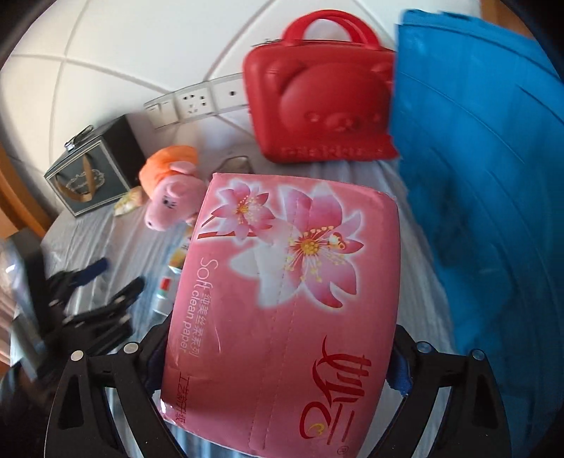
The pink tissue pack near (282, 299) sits 3.0in from the camera.
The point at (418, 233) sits 11.2in from the camera.
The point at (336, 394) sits 2.4in from the camera.
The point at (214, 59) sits 12.4in from the camera.
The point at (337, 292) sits 3.0in from the camera.
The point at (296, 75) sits 9.7in from the camera.
